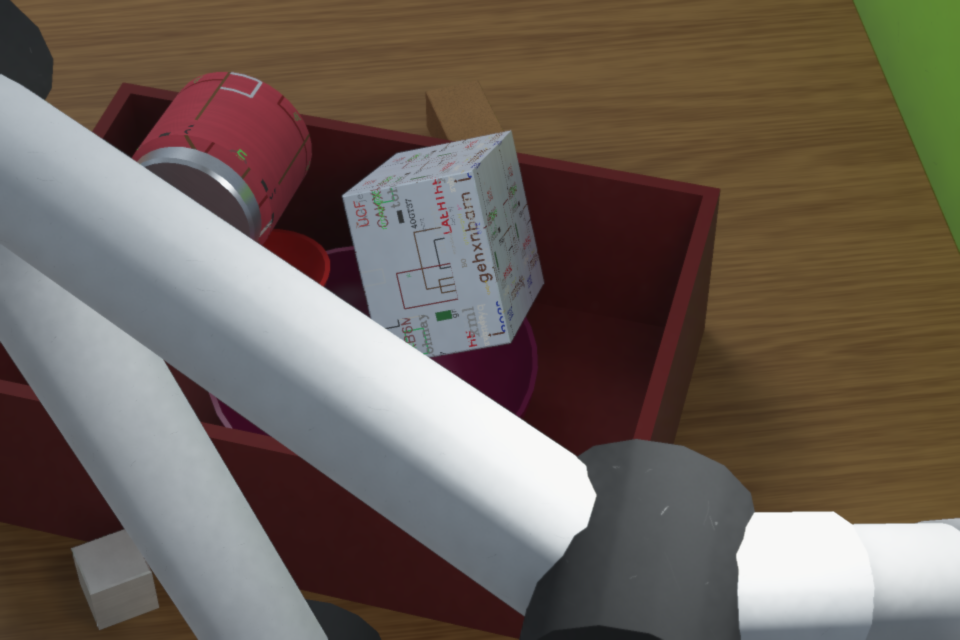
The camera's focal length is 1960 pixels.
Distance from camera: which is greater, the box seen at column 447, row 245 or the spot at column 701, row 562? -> The box seen at column 447, row 245.
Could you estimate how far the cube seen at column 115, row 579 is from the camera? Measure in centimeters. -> 106.6 cm.
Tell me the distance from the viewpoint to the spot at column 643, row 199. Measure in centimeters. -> 116.7 cm.
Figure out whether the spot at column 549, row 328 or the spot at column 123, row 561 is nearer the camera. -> The spot at column 123, row 561.
